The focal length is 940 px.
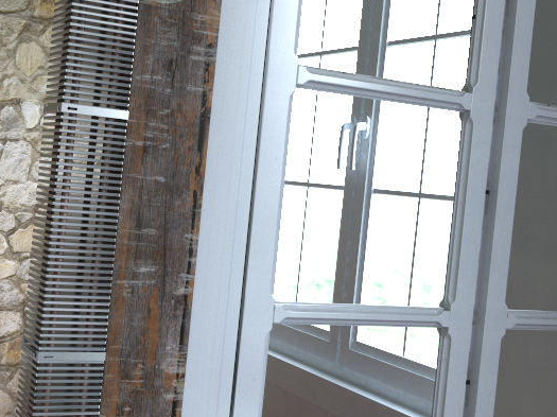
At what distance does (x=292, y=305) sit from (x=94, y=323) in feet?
1.28

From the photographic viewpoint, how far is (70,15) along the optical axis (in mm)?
1457

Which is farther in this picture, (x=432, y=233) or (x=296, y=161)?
(x=432, y=233)

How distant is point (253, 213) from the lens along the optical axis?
1.66 meters

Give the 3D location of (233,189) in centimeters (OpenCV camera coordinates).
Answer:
(-8, -3, 164)

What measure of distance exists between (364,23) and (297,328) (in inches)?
22.8

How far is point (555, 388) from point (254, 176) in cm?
88

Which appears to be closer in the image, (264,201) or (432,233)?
(264,201)

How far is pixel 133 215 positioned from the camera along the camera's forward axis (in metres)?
1.55

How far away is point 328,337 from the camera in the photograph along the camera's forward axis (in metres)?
1.78

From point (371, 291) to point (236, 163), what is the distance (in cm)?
39

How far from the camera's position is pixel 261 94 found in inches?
65.2

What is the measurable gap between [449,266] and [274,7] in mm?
636

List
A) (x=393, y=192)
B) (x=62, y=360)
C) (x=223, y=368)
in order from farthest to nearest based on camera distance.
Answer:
(x=393, y=192) → (x=223, y=368) → (x=62, y=360)

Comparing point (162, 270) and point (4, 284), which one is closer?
point (162, 270)

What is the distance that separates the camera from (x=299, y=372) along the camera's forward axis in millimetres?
1753

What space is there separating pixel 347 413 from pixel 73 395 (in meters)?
0.56

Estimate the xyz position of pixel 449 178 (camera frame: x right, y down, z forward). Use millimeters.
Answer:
(336, -59, 1893)

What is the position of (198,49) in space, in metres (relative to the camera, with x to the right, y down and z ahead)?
(-0.13, -0.27, 1.58)

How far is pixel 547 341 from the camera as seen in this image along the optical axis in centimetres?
205

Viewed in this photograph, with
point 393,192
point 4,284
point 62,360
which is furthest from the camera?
point 4,284

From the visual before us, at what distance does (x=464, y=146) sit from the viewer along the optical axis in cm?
190

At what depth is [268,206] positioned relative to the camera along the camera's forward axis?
66.1 inches
